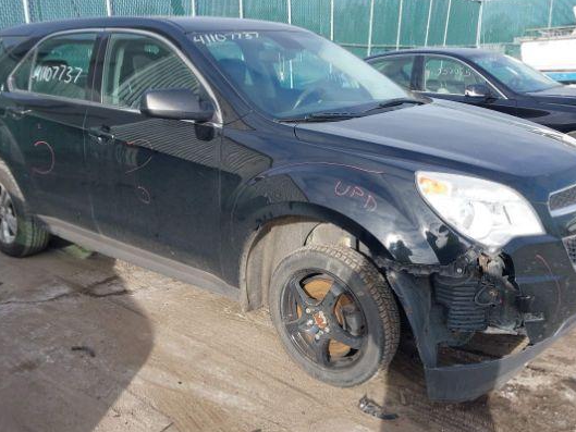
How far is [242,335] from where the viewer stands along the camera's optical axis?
11.5ft

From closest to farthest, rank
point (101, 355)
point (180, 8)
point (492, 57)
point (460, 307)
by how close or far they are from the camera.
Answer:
point (460, 307) → point (101, 355) → point (492, 57) → point (180, 8)

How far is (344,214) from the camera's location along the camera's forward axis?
103 inches

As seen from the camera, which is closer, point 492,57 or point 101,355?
point 101,355

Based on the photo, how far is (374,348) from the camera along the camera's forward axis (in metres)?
2.71

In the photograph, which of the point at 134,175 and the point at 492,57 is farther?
the point at 492,57

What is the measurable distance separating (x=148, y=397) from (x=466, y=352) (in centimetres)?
179

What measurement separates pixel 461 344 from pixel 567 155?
1173 millimetres

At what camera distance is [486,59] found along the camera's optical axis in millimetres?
6834

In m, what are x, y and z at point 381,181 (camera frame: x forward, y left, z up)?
(2.55, -0.43, 0.16)

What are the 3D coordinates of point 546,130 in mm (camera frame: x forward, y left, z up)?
(3450, -1603, 535)

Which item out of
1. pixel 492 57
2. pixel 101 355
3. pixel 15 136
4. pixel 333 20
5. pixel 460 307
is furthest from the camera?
pixel 333 20

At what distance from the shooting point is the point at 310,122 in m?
3.01

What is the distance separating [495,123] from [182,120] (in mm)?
1862

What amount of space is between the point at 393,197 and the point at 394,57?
5199 mm

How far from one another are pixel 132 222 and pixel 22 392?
1172 millimetres

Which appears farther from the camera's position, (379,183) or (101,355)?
(101,355)

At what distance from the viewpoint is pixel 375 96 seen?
3.71m

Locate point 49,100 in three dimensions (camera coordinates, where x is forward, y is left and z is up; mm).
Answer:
(4004, 1713, 829)

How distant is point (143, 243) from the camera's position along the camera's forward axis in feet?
11.9

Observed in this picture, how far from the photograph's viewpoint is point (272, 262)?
320 centimetres

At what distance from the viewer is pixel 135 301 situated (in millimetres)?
3968

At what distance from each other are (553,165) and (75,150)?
2968 mm
